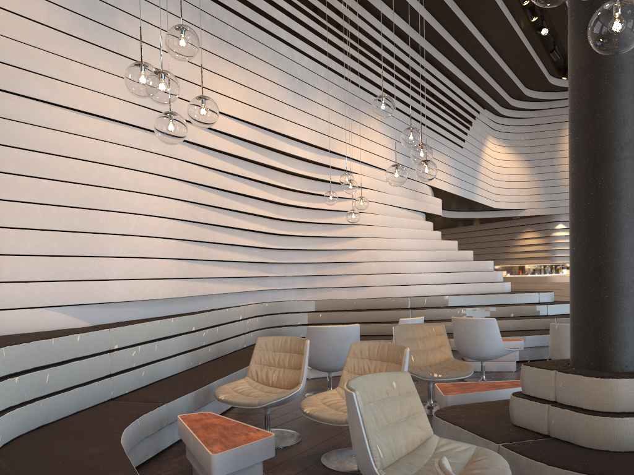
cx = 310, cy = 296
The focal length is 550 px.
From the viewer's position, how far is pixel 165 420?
386 cm

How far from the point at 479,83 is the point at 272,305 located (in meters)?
7.82

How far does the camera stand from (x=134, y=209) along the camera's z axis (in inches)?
176

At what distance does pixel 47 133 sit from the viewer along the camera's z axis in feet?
12.6

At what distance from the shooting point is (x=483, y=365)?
6.17 meters

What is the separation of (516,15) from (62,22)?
347 inches

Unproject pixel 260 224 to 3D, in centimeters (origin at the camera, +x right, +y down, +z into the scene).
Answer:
(-59, -86, 653)

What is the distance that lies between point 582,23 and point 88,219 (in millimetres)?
3458

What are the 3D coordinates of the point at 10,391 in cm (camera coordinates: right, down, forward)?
(-166, 53, 303)

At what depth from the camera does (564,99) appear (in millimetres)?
13849

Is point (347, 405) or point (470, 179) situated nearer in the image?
point (347, 405)

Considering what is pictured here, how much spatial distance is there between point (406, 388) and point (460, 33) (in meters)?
9.13

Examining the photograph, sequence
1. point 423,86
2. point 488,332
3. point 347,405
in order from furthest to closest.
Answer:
point 423,86 > point 488,332 > point 347,405

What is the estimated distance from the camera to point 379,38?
845 centimetres

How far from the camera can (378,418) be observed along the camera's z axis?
262cm

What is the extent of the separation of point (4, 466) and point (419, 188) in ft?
28.3

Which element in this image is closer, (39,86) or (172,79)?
(172,79)

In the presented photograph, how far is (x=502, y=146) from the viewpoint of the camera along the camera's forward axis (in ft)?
46.3

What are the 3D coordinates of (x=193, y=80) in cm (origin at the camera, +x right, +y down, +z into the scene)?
(-108, -200, 504)

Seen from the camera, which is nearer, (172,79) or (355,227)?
(172,79)

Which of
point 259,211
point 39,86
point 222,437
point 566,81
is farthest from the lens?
point 566,81

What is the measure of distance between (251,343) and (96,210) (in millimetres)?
3213

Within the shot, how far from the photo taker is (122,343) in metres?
4.16
